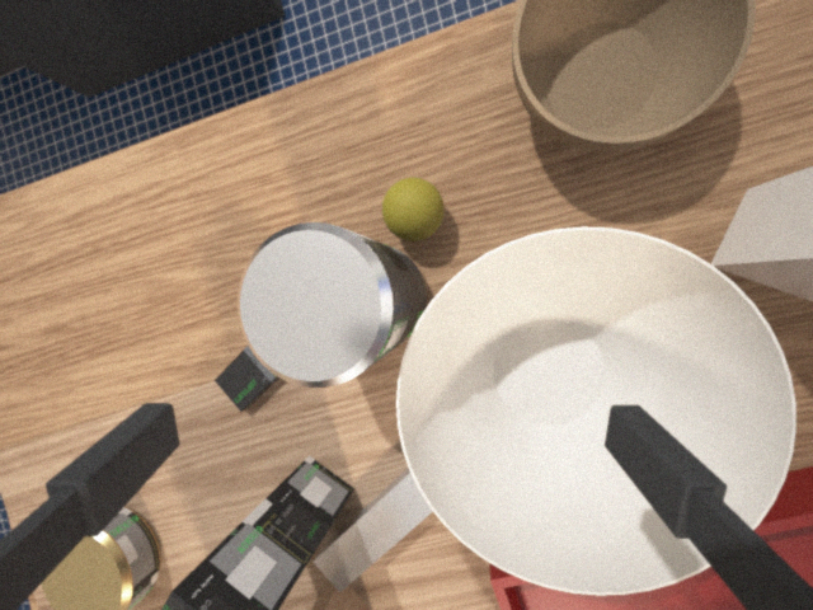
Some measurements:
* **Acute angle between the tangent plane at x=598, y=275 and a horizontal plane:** 60 degrees
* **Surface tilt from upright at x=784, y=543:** 90 degrees
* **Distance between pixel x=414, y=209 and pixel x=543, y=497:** 18 cm
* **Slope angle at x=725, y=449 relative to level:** 67 degrees
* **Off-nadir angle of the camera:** 12 degrees
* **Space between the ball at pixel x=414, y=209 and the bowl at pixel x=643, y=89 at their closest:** 7 cm
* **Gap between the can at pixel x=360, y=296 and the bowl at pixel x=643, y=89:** 11 cm
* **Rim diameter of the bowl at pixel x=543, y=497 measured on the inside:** 16 cm
